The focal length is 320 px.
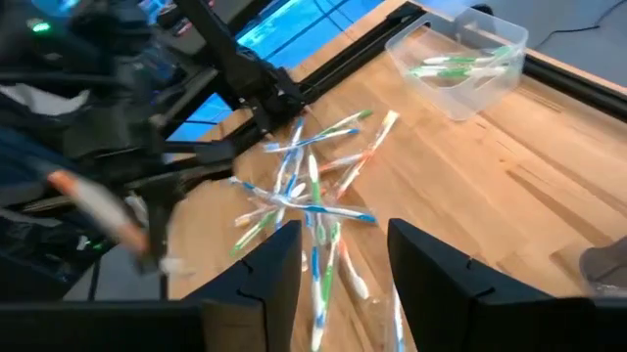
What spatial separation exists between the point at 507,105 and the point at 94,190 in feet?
1.74

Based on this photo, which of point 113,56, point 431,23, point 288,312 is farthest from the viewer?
point 431,23

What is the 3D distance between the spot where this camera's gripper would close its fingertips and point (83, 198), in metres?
0.25

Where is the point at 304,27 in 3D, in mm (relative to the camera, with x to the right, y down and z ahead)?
(-143, -1374, 2928)

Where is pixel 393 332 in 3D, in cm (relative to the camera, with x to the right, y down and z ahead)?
(8.7, 18.7, 37.3)

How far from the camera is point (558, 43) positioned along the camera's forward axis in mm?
1528

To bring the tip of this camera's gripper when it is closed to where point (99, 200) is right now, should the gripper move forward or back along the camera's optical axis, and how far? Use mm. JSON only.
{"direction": "forward", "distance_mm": 147}

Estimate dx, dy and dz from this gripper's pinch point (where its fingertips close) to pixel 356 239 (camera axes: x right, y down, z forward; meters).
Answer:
(0.044, 0.076, 0.360)

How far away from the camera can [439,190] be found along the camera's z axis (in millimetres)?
450

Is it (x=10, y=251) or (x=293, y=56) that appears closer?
(x=10, y=251)

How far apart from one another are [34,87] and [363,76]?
22.01 inches

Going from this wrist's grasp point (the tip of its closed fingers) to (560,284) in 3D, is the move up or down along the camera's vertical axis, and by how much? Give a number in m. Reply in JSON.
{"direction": "down", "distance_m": 0.095}

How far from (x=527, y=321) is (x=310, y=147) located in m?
0.58

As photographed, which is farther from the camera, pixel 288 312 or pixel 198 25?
pixel 198 25

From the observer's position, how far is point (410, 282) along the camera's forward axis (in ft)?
0.28

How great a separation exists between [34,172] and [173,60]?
92.7 cm

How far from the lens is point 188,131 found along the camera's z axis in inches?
36.02

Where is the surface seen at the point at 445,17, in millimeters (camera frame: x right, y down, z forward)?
(245, -310, 614)

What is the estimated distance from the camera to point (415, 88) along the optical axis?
22.42 inches

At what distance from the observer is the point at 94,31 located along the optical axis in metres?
0.28

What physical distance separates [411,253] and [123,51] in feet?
1.12

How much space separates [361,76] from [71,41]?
21.05 inches

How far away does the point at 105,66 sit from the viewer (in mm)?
279

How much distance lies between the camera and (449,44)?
1.972ft

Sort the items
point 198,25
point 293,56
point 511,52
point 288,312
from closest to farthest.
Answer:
1. point 288,312
2. point 511,52
3. point 198,25
4. point 293,56

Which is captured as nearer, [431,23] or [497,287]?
[497,287]

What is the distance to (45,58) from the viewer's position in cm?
23.5
